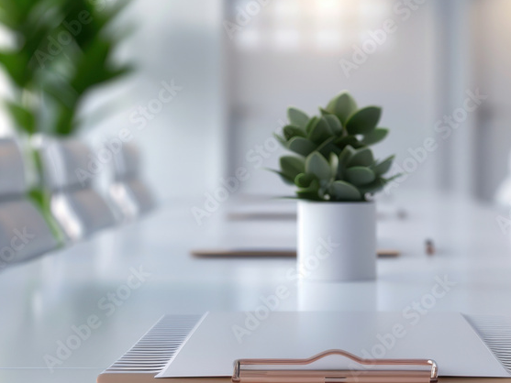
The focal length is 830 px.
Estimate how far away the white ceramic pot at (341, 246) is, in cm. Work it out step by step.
Edge pixels: (335, 202), (335, 282)
Physical span: about 11.8 cm
Span in pixels = 282 - 202 = 80 px
Depth = focal length * physical span / span in pixels = 830 * 11.8 / 80 = 122.4 cm
